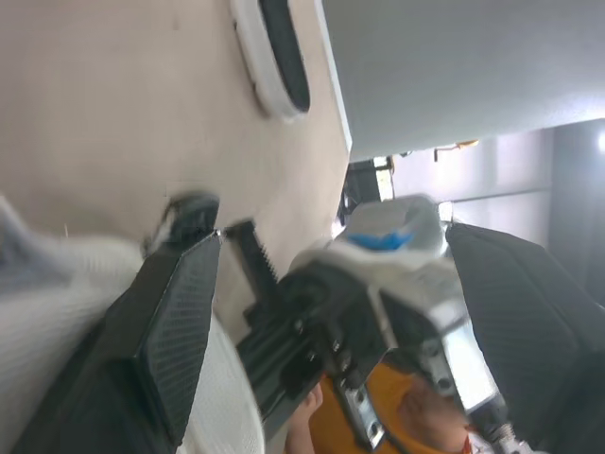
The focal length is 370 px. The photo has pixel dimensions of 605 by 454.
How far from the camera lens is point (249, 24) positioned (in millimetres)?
270

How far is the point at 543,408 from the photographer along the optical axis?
0.209ft

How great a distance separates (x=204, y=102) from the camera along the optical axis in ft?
0.733

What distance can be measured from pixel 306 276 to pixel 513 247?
0.121m

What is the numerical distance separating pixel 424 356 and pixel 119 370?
0.405 ft

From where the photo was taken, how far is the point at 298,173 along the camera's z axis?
381 mm

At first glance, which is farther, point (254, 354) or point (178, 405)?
point (254, 354)

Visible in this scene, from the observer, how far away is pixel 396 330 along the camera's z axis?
16.4 cm

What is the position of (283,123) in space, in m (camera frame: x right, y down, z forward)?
(-0.021, -0.095, 0.352)

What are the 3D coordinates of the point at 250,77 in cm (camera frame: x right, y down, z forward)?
(-4.3, -11.4, 29.0)

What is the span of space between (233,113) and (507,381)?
0.230 metres

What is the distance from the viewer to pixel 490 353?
8.0 cm

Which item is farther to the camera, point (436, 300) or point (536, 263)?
point (436, 300)

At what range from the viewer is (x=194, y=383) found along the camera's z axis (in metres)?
0.076

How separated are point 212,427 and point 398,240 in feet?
0.483

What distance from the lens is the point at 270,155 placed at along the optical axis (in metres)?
0.314

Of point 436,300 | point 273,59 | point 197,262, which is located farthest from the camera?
point 273,59

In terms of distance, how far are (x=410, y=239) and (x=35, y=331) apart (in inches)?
7.35

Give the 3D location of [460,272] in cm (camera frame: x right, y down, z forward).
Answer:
(4.1, 1.3, 9.8)

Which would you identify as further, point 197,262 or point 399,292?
point 399,292

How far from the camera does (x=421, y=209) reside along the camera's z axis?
0.235 metres

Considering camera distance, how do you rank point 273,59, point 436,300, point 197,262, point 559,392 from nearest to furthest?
point 559,392, point 197,262, point 436,300, point 273,59
